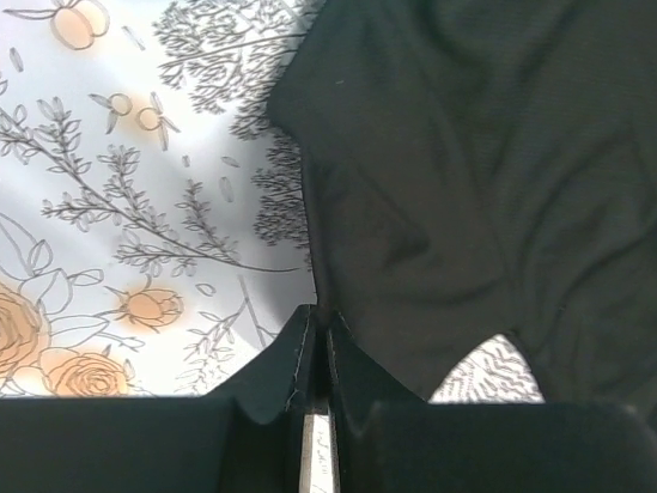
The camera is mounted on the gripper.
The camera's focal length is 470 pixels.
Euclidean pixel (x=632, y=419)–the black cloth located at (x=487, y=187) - 0.169 metres
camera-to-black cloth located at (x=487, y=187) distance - 0.192 metres
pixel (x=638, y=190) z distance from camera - 0.219 metres
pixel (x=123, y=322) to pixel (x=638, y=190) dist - 0.231 metres
